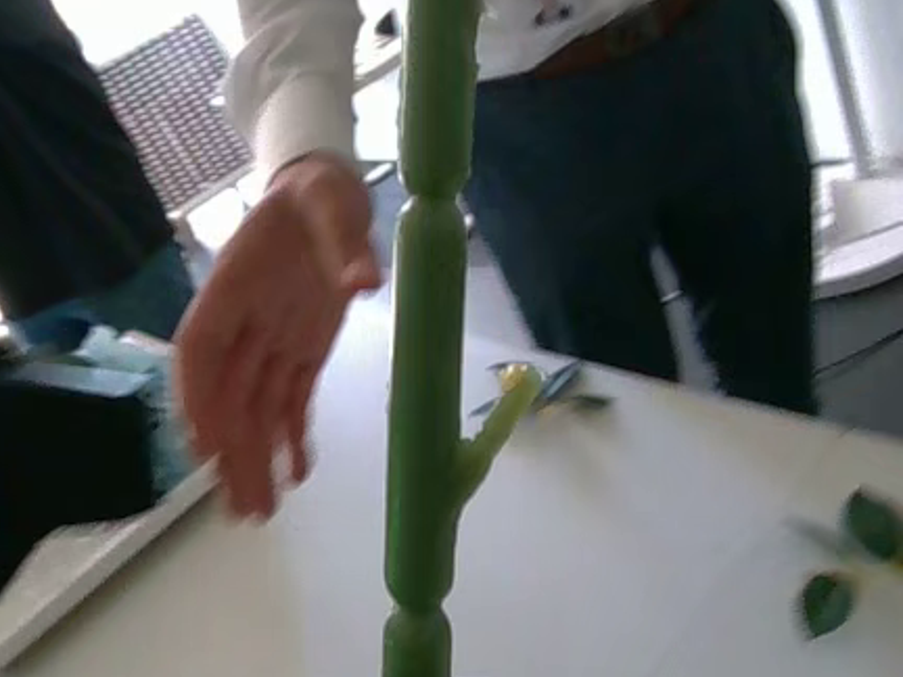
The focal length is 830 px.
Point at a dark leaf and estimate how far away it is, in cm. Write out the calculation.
Pixel: (828, 600)
Endpoints: (827, 573), (827, 632)
Size in the image = 632 - 573 = 59 px
True size ≈ 3.3 cm
Depth = focal length * true size / size in the image = 830 * 3.3 / 59 = 46.4 cm
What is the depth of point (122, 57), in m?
4.140
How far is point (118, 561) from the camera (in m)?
0.786
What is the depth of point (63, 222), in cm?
127.2
